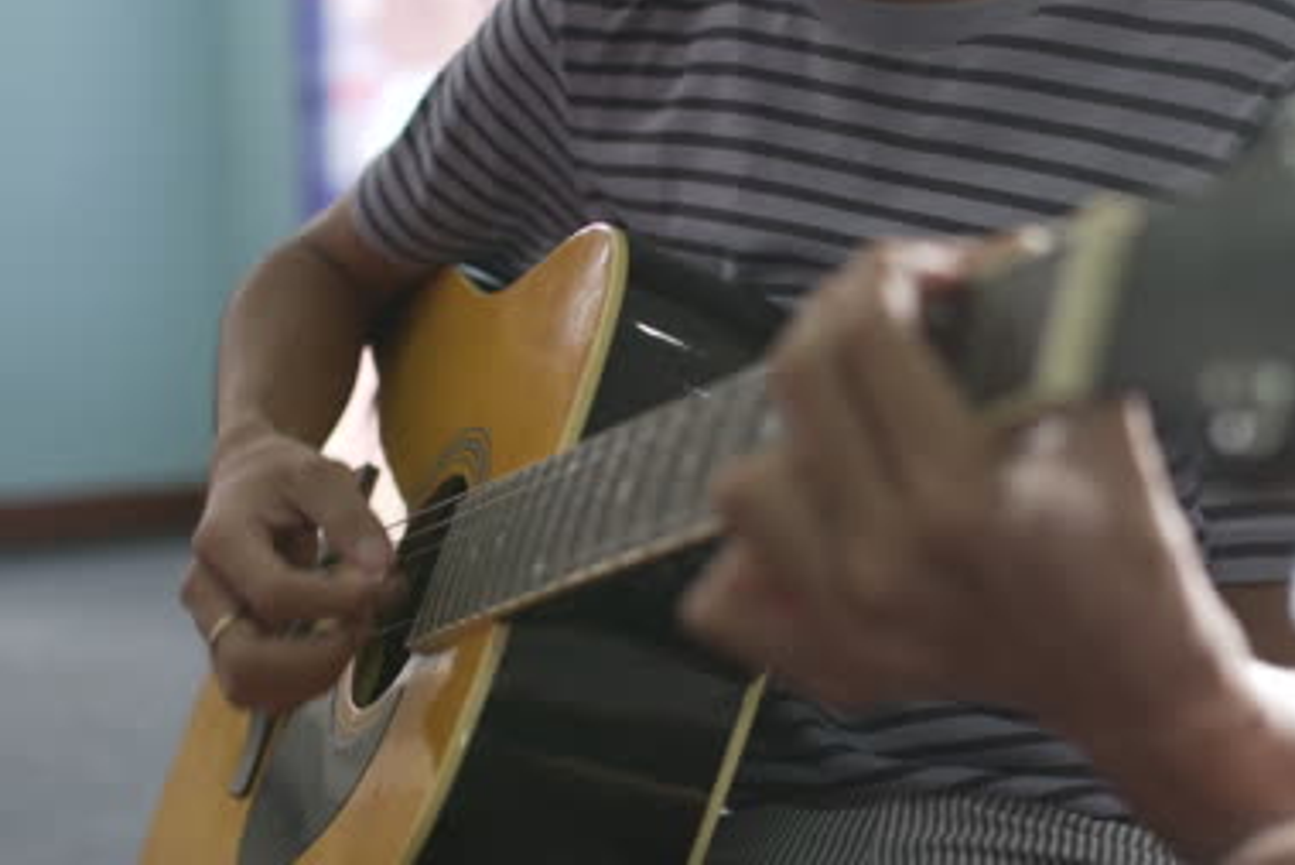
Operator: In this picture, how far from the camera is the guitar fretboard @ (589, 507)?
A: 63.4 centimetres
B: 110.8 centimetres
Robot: B: 110.8 centimetres
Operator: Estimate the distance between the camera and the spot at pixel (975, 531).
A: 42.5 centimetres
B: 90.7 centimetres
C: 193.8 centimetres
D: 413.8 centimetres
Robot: B: 90.7 centimetres
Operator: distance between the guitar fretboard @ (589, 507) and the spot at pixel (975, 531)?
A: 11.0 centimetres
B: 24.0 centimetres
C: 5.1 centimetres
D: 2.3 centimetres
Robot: B: 24.0 centimetres
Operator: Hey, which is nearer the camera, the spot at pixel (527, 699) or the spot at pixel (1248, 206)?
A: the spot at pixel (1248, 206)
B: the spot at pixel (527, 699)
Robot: A: the spot at pixel (1248, 206)
